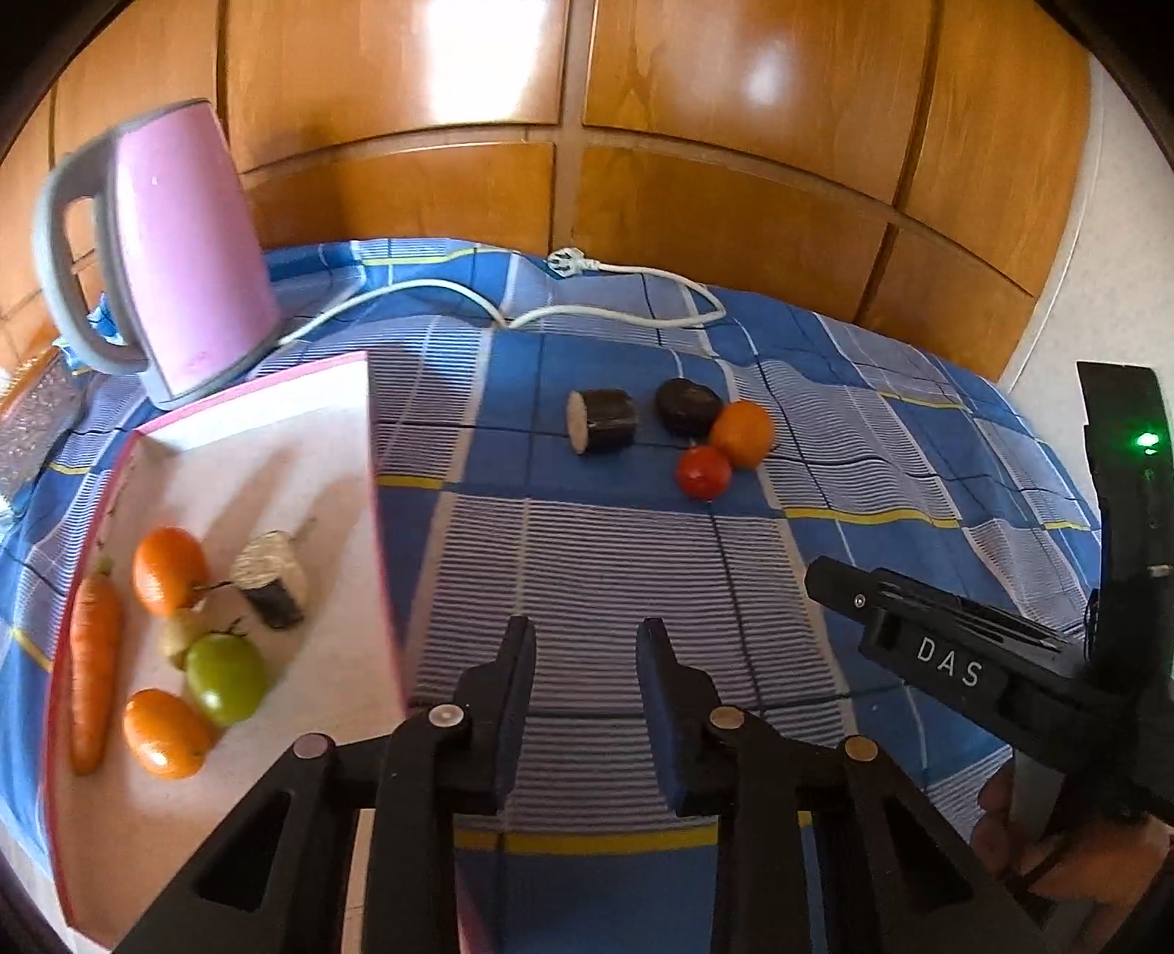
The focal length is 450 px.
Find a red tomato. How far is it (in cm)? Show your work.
Pixel: (703, 472)
Opposite edges: (679, 461), (727, 485)
Span in the image = sqrt((727 - 679)**2 + (485 - 461)**2) = 54 px
True span ~ 2.7 cm
Distance from the camera = focal length * true span / span in the image = 450 * 2.7 / 54 = 22.5 cm
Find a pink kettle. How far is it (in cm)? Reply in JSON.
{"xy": [221, 323], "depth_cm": 22.7}
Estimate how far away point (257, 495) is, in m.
0.19
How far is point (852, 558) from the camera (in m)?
0.21
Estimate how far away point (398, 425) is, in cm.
23.5
